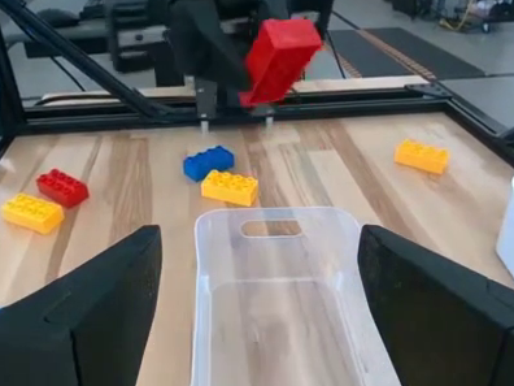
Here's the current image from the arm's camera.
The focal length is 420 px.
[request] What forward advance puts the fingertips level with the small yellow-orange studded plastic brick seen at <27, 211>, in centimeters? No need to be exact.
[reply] 34 centimeters
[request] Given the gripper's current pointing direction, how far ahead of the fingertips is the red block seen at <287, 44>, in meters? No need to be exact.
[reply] 0.15 meters
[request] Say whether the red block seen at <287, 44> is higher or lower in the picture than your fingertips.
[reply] higher
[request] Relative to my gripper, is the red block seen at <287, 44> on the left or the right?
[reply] right
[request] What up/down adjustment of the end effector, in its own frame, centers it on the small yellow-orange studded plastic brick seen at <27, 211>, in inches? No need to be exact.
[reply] down 6 inches
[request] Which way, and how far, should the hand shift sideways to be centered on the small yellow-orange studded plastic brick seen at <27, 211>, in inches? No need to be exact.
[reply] left 9 inches
